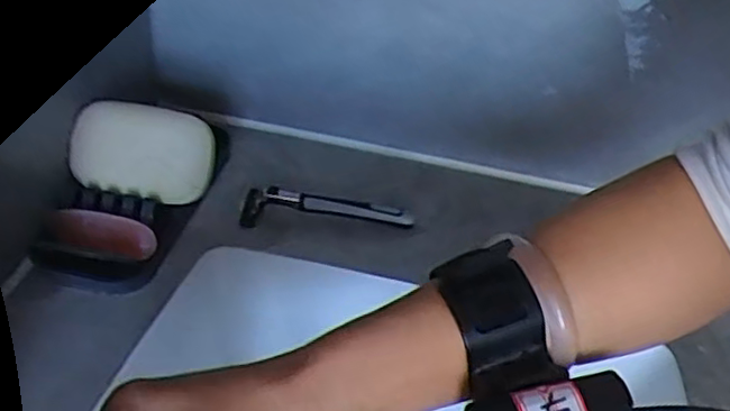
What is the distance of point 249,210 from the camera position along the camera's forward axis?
1.678 feet

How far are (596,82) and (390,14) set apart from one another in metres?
0.162

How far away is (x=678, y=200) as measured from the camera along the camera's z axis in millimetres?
306

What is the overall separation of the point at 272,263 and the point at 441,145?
0.597ft

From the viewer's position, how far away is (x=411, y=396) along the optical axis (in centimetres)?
28.8

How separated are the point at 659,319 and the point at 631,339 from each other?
0.050 ft

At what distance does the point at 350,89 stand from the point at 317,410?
35.4 cm

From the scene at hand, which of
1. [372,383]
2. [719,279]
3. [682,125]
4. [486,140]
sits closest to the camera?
[372,383]

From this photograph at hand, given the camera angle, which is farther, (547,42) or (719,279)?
(547,42)

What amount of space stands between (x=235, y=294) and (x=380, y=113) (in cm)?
19.4

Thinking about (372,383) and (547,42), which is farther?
(547,42)

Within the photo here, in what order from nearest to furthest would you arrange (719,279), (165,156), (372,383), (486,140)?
(372,383), (719,279), (165,156), (486,140)

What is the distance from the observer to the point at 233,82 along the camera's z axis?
593 mm

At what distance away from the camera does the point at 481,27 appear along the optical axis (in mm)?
538

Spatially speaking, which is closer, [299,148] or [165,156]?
[165,156]

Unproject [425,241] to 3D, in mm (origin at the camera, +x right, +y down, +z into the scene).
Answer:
(43, 26, 502)

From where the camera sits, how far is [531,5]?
50.7cm

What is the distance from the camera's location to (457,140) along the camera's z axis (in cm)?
57.4

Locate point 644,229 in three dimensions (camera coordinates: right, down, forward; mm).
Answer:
(120, 10, 303)

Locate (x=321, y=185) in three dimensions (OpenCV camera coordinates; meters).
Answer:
(-0.033, -0.015, 0.544)

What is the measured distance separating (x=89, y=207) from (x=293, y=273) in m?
0.139

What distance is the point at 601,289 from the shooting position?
11.87 inches

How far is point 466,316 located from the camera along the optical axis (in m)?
0.289
